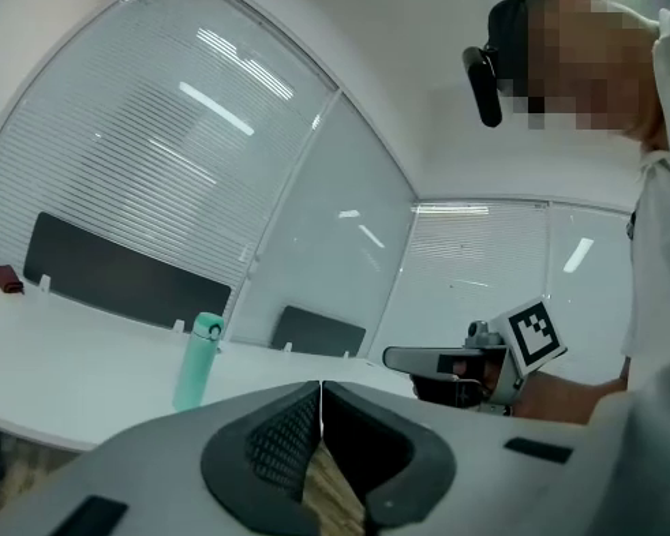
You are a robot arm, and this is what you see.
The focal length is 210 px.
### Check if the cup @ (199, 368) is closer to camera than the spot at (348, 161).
yes

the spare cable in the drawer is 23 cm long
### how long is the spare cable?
the spare cable is 23 cm long.

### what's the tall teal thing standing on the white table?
it's a bottle with a lid.

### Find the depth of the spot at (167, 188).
approximately 0.62 m

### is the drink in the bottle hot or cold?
can't tell from a photo

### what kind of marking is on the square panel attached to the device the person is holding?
it has a black and white blocky marker pattern, a bit like a qr code.

